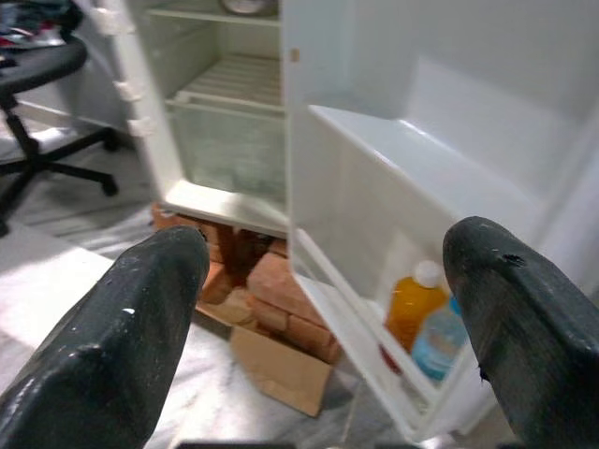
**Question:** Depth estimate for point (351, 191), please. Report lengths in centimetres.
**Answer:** Looks like 54.7 cm.

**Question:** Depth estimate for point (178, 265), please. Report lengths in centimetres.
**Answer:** Looks like 8.1 cm.

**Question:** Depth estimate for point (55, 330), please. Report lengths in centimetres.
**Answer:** Looks like 6.0 cm.

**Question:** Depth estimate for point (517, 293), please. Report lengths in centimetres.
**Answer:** Looks like 6.8 cm.

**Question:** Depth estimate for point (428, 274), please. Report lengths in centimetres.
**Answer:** Looks like 42.9 cm.

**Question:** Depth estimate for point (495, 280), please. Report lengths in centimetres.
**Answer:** Looks like 7.4 cm.

